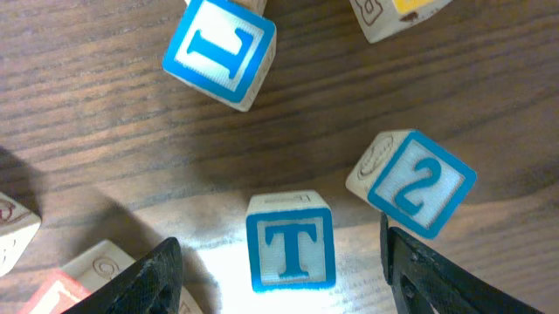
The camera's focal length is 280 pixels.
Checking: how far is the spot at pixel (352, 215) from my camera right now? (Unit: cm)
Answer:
The spot at pixel (352, 215) sits about 13.1 centimetres away.
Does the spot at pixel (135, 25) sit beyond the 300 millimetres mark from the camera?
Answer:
no
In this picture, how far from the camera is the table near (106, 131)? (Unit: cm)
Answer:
It's roughly 12.6 centimetres from the lens.
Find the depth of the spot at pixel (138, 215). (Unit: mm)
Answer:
It's 128 millimetres away.
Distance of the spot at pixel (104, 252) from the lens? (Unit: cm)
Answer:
Roughly 11.9 centimetres from the viewpoint.
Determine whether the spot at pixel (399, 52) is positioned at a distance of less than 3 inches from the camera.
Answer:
no
